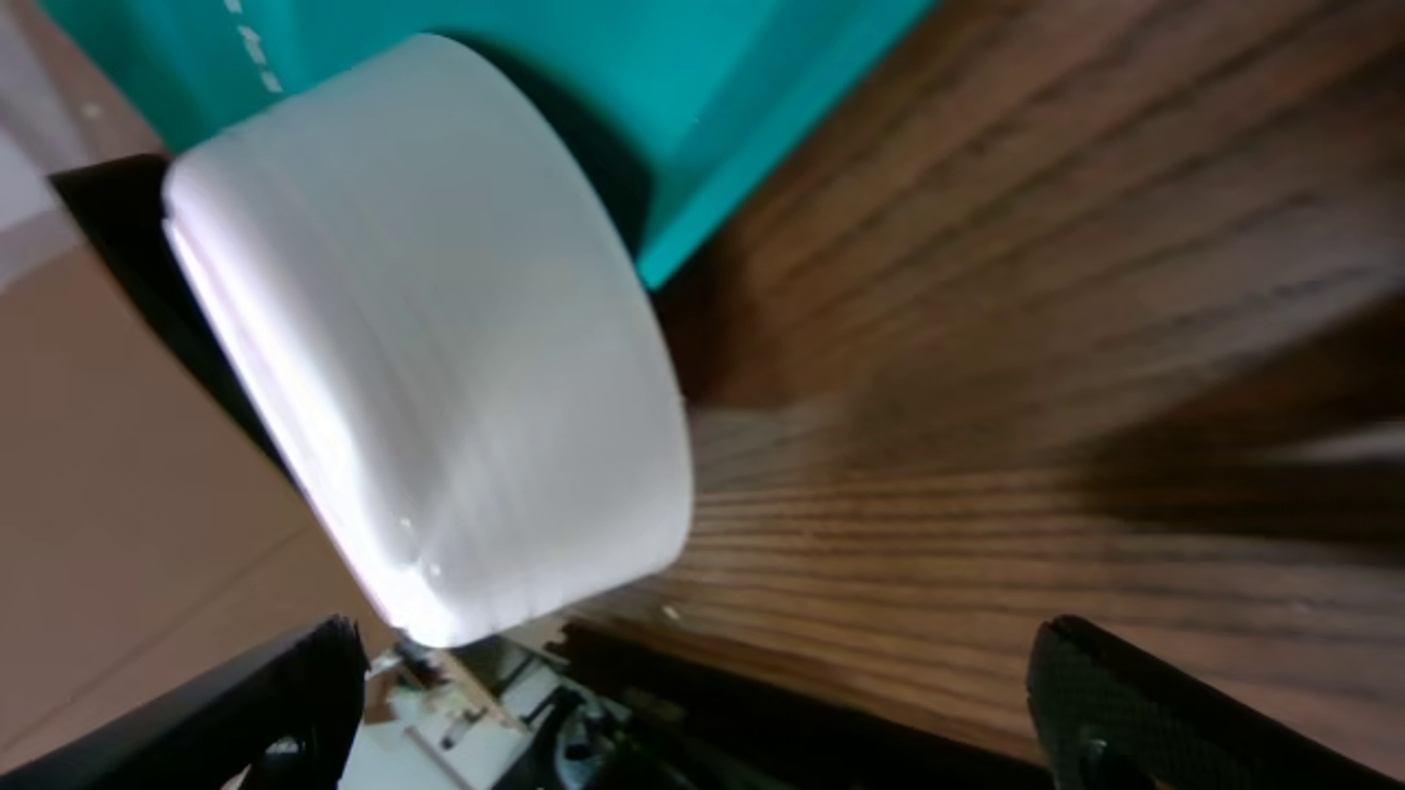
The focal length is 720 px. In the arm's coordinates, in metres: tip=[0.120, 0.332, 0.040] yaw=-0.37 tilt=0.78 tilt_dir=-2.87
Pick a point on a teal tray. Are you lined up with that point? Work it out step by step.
Teal tray: pixel (681, 86)
Where the gripper would land if lowered vertically: (890, 413)
Offset right in the image ≈ -0.041 m
Offset up in the image ≈ 0.045 m
Image right, in the arm's axes = (cos(yaw), sin(yaw)) = (cos(-0.37), sin(-0.37)) = (0.932, -0.362)
Image up, in the arm's axes = (-sin(yaw), cos(yaw)) = (0.362, 0.932)
Move = offset right × image right + offset up × image up = -0.041 × (0.932, -0.362) + 0.045 × (0.362, 0.932) = (-0.022, 0.057) m
New position = tip + move = (0.120, 0.332) + (-0.022, 0.057) = (0.098, 0.389) m
Length of the move = √((-0.022)² + 0.057²) = 0.061 m
Lined up (within 0.02 m)? 0.061 ≥ 0.02, so no
